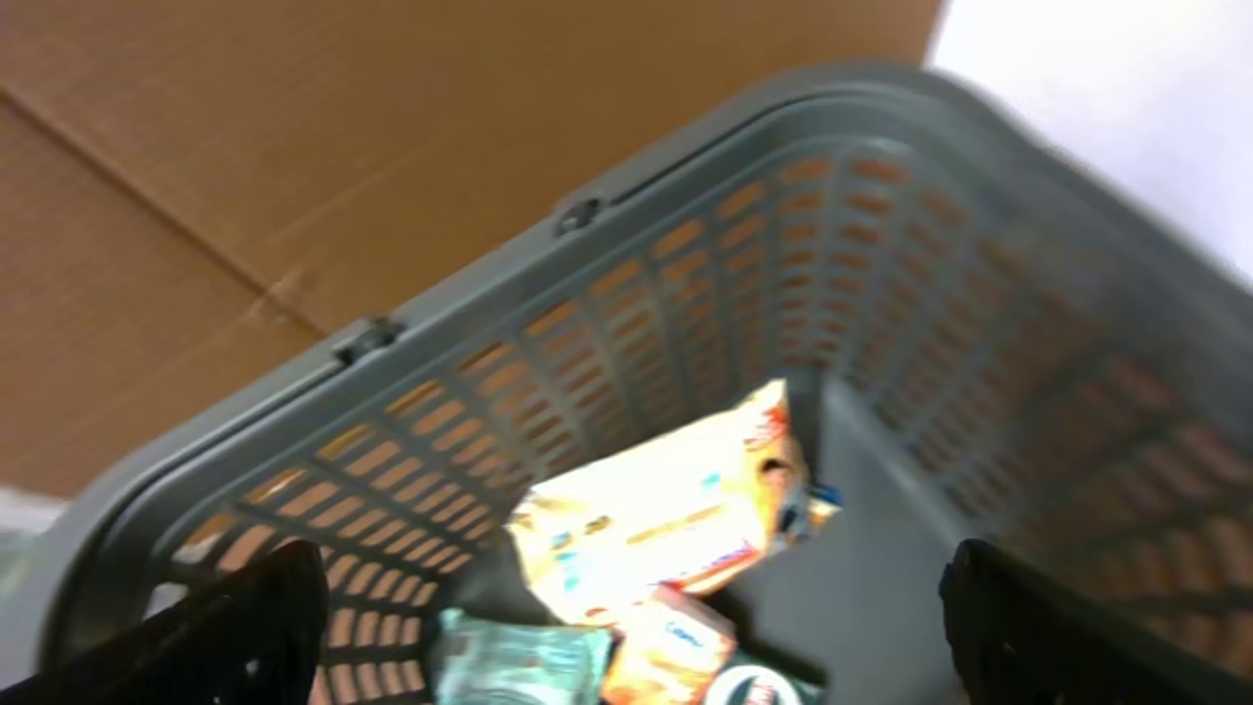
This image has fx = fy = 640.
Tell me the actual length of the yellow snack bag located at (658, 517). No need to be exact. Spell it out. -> Nineteen centimetres.
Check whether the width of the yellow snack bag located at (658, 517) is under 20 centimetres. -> Yes.
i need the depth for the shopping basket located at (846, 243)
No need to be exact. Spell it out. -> Thirty-five centimetres.
